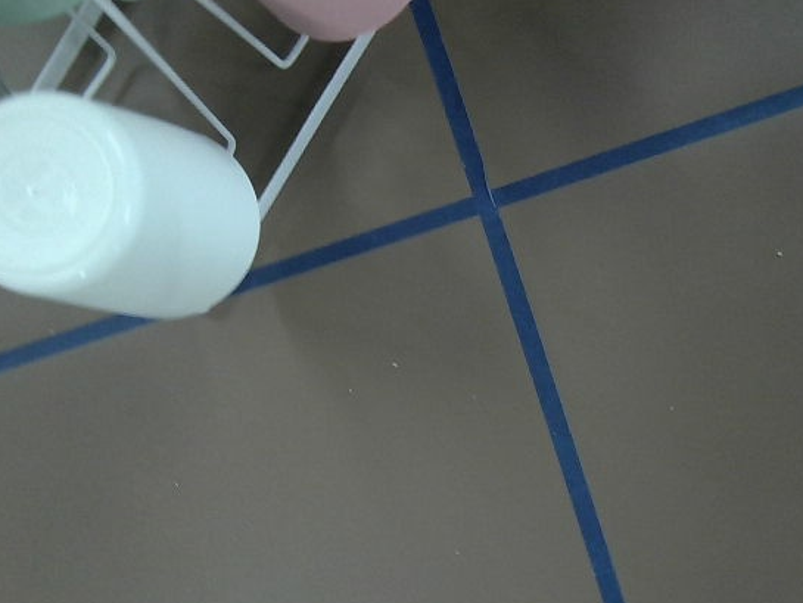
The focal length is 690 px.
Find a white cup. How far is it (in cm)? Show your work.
Pixel: (89, 204)
Edges: (77, 303), (125, 110)
Size in the image = sqrt((125 - 77)^2 + (303 - 110)^2) = 199 px
Actual size: about 5.7 cm
Depth = focal length * actual size / size in the image = 690 * 5.7 / 199 = 19.8 cm
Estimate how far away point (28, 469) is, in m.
0.35
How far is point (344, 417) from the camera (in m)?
0.34
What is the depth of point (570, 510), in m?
0.34
